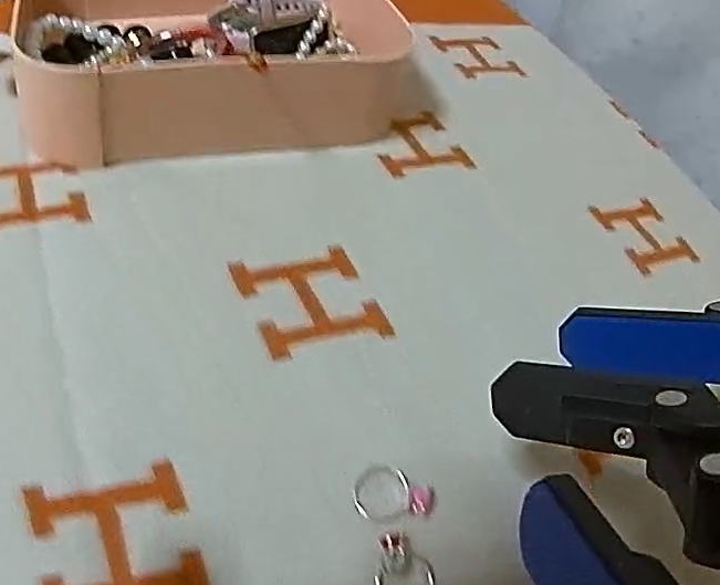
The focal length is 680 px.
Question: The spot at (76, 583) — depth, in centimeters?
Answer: 15.9 cm

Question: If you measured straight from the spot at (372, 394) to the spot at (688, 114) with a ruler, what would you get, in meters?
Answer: 0.400 m

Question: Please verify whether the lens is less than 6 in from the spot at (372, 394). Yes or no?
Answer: no

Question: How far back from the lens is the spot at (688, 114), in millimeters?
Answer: 477 mm

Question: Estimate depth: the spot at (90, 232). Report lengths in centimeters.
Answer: 23.8 cm

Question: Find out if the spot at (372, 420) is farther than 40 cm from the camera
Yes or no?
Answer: no

